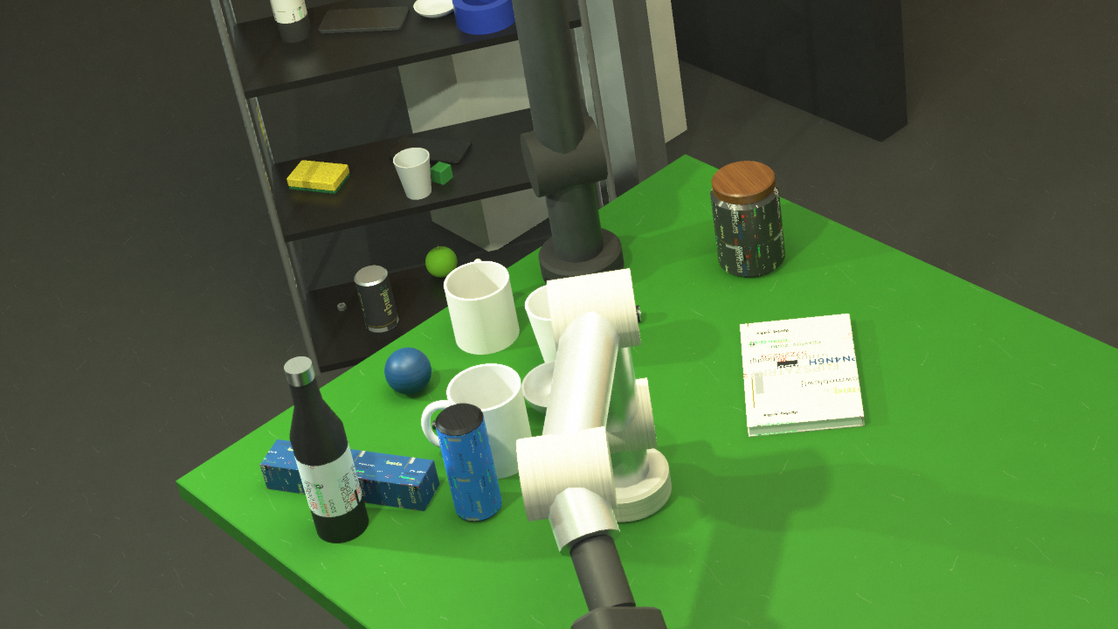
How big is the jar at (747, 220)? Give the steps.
Physical size ≈ 14.4 cm
Edge pixels: (741, 162), (753, 277)
Apparent size = √((753 - 741)² + (277 - 162)²) = 116 px
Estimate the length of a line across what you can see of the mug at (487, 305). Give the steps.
Physical size ≈ 7.7 cm
Edge pixels: (450, 313), (512, 300)
Apparent size = √((512 - 450)² + (313 - 300)²) = 63 px
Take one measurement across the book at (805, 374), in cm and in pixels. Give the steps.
Physical size ≈ 13.0 cm
Edge pixels: (744, 380), (856, 369)
Apparent size = √((856 - 744)² + (380 - 369)²) = 113 px
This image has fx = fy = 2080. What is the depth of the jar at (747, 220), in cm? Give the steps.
Distance = focal length · physical size / apparent size = 2080 · 14.4 / 116 = 258.2 cm
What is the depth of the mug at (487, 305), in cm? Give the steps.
Distance = focal length · physical size / apparent size = 2080 · 7.7 / 63 = 254.2 cm
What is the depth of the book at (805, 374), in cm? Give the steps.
Distance = focal length · physical size / apparent size = 2080 · 13.0 / 113 = 239.3 cm
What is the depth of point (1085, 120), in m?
4.35
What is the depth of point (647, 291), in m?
2.61
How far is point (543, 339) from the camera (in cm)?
247.4
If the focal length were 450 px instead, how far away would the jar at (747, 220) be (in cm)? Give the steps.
Distance = focal length · physical size / apparent size = 450 · 14.4 / 116 = 55.9 cm
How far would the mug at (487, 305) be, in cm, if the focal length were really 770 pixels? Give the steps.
Distance = focal length · physical size / apparent size = 770 · 7.7 / 63 = 94.1 cm
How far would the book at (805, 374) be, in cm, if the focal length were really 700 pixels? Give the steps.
Distance = focal length · physical size / apparent size = 700 · 13.0 / 113 = 80.5 cm
